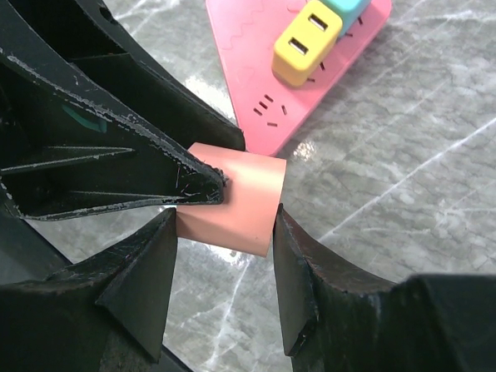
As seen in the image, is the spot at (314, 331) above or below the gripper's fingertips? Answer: below
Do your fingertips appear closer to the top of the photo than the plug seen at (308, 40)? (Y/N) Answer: N
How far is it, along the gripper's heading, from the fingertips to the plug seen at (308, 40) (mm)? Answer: about 103 mm
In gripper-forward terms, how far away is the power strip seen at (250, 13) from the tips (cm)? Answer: about 16.4 cm
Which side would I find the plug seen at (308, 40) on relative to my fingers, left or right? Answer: right
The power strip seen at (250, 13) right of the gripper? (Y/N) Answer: Y
